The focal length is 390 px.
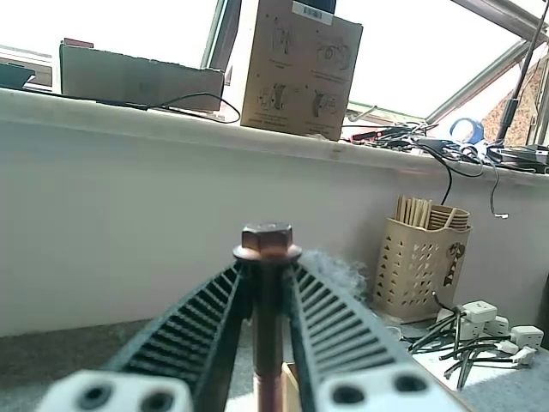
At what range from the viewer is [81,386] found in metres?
0.07

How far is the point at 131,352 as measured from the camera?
0.09 m

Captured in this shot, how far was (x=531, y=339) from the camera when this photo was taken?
591mm

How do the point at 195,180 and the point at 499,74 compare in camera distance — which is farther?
the point at 499,74

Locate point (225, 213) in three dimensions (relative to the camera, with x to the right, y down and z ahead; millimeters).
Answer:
(-68, 9, 534)

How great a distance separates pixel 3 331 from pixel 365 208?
53.8cm

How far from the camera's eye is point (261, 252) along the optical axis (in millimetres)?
121

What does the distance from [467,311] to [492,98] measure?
3.773ft

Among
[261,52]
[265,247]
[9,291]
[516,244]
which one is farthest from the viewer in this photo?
[516,244]

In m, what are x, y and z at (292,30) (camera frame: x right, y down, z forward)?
(0.025, -0.257, 0.567)

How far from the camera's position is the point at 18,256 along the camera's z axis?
41.9 centimetres

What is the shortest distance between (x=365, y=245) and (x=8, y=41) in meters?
0.79

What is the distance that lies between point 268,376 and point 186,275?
42.9 centimetres

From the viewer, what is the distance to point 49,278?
0.44 metres

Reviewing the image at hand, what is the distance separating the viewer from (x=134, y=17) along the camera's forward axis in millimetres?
847

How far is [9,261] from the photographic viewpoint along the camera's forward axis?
416mm
